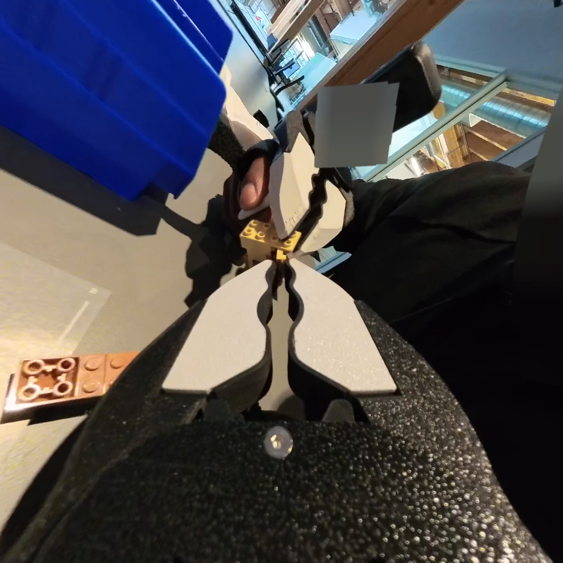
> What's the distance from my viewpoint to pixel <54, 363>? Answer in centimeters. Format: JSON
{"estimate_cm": 8.9}
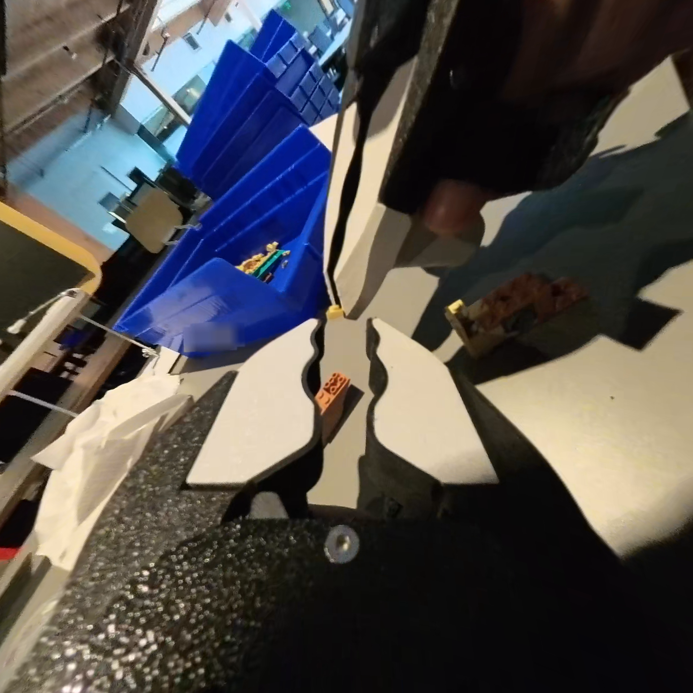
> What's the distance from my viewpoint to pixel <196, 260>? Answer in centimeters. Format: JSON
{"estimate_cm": 48.0}
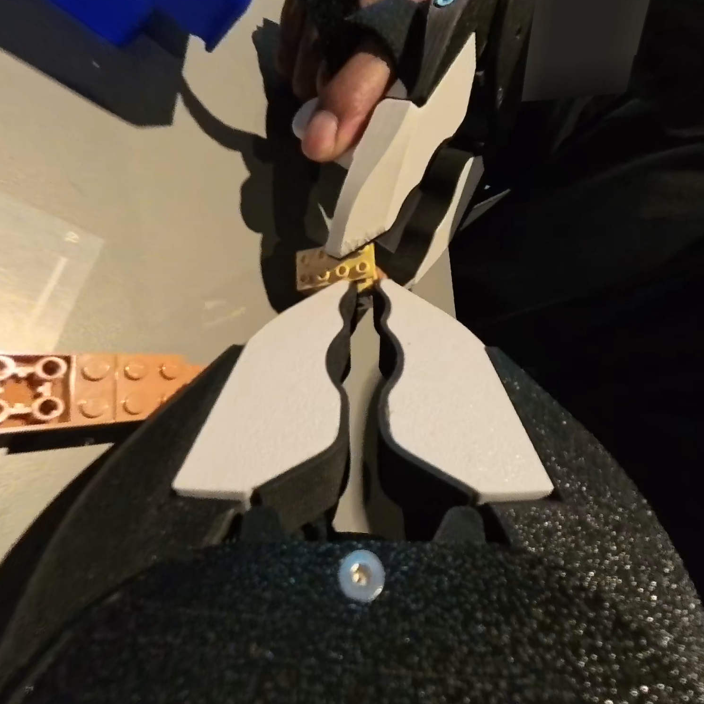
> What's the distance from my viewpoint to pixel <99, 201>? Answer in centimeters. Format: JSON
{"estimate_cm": 11.4}
